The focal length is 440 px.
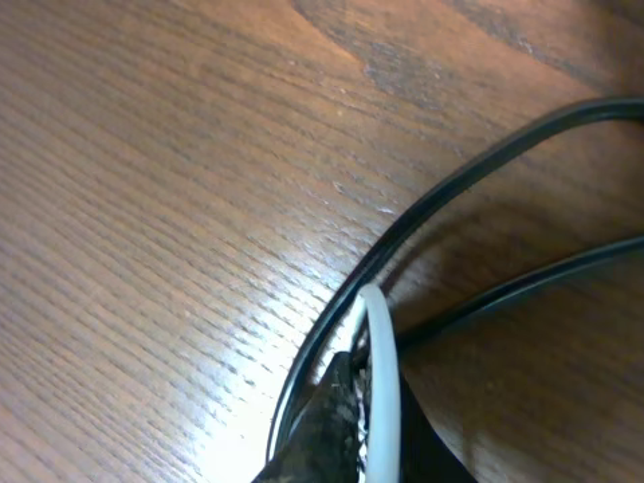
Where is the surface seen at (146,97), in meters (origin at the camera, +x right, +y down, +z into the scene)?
(-0.046, -0.038, 0.118)

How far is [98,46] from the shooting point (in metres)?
0.122

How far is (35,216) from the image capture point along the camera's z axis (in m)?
0.131

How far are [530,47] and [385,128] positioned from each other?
35 mm

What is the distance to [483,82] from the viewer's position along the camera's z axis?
0.301ft

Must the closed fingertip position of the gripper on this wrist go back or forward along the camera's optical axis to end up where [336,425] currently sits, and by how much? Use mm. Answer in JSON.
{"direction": "back", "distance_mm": 28}

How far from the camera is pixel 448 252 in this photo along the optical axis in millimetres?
96

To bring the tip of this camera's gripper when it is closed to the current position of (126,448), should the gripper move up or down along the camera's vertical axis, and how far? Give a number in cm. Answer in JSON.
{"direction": "down", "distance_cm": 2.4}

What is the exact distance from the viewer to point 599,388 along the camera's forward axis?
8.7 cm

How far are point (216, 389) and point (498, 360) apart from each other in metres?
0.071

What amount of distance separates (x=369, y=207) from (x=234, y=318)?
0.148 feet

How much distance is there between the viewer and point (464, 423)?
96mm

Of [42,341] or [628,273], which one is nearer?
[628,273]

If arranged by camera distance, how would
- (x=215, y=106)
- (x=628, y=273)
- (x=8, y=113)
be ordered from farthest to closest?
1. (x=8, y=113)
2. (x=215, y=106)
3. (x=628, y=273)

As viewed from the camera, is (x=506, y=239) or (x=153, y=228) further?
(x=153, y=228)

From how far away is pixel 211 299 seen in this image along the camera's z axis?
0.377 ft

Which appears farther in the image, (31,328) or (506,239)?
(31,328)

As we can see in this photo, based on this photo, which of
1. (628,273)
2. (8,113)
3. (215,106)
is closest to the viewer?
(628,273)

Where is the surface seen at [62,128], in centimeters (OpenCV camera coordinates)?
(-7.3, -3.2, 12.7)

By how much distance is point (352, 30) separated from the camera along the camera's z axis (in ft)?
0.329

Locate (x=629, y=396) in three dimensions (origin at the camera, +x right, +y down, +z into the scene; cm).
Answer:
(6.4, 3.2, 8.6)

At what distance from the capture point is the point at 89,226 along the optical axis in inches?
4.95

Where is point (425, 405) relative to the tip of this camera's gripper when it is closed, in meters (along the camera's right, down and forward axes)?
(0.018, 0.003, 0.004)

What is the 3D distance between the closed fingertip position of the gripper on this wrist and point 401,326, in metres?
0.020

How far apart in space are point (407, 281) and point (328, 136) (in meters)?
0.039

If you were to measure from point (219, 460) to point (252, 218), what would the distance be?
0.065m
